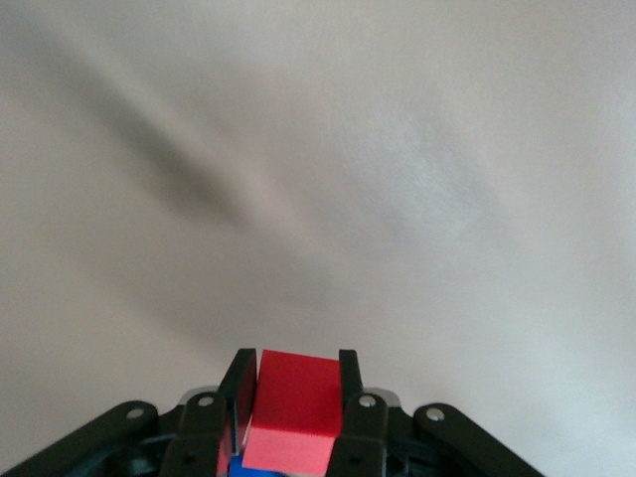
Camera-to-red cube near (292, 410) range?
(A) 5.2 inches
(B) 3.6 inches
A
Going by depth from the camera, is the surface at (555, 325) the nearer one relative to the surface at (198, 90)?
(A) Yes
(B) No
B
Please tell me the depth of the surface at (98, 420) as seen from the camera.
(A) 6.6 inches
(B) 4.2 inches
B
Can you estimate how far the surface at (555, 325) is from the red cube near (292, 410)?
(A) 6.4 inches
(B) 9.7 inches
B
